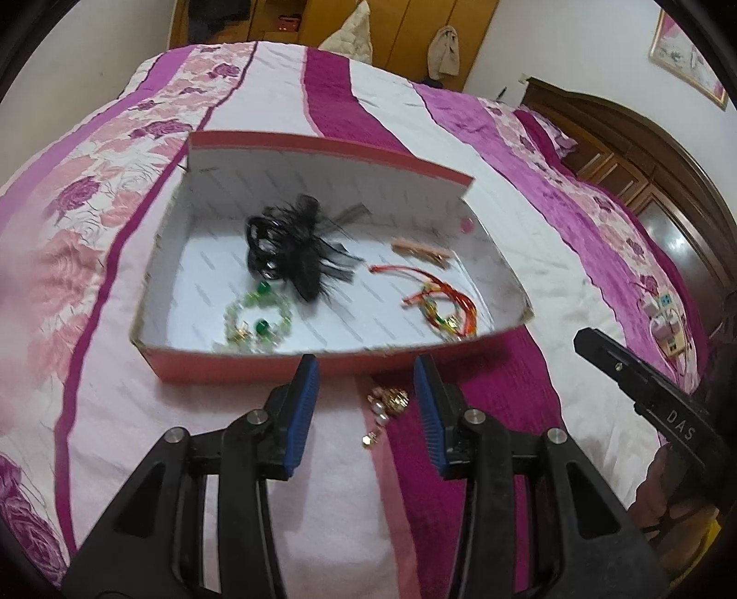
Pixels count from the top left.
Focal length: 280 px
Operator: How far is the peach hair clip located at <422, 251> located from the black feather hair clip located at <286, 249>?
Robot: 0.142 m.
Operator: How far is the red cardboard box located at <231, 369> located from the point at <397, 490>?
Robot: 0.115 m.
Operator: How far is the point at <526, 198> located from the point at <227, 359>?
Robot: 0.660 m.
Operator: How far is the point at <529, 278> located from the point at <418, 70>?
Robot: 2.577 m.
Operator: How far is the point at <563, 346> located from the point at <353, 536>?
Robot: 0.275 m.
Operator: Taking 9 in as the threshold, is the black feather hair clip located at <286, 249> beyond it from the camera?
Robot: No.
